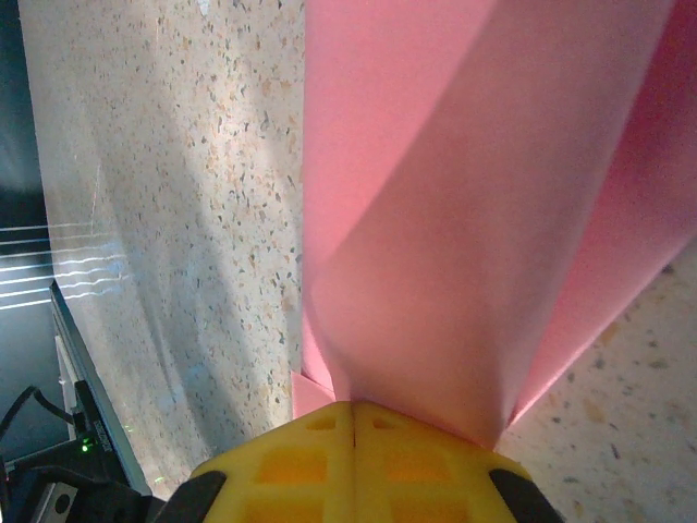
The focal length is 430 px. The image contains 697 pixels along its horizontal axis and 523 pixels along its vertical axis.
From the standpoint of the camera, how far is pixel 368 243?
8.8cm

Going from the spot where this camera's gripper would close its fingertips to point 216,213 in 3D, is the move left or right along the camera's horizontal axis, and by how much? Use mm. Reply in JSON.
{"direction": "left", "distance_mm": 46}

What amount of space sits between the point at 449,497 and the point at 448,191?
47 mm

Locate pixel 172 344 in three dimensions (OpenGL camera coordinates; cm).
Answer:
(-8.4, -3.7, -20.0)

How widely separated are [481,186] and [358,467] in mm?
48

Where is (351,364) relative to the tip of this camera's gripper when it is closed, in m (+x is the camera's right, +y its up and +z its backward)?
(-0.001, 0.012, -0.005)

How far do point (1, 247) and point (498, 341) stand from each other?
679mm

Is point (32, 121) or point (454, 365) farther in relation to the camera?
point (32, 121)

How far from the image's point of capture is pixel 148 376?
0.244 meters

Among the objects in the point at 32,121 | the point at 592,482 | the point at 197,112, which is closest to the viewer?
the point at 592,482

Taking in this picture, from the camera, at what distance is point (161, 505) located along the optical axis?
181 millimetres

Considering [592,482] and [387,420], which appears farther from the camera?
[387,420]

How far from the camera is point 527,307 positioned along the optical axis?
0.066 m

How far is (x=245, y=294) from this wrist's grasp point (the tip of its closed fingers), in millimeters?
59

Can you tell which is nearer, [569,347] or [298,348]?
[569,347]

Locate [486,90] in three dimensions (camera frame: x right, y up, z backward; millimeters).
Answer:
(21, 27, -65)

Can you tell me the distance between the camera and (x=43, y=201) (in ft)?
1.830

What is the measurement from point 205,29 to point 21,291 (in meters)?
0.620

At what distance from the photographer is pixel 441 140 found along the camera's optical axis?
0.235 feet

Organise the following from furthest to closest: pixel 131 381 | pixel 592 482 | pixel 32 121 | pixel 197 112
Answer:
pixel 32 121
pixel 131 381
pixel 197 112
pixel 592 482

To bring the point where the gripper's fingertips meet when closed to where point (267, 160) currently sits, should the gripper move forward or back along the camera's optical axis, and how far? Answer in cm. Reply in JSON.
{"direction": "forward", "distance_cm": 2.0}

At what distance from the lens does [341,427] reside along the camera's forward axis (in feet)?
0.254

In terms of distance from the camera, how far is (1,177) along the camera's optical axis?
0.524 m

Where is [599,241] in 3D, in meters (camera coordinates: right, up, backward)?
(0.033, 0.003, -0.057)

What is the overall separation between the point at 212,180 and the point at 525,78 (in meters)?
0.106

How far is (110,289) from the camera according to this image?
0.290 m

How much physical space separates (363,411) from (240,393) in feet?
0.257
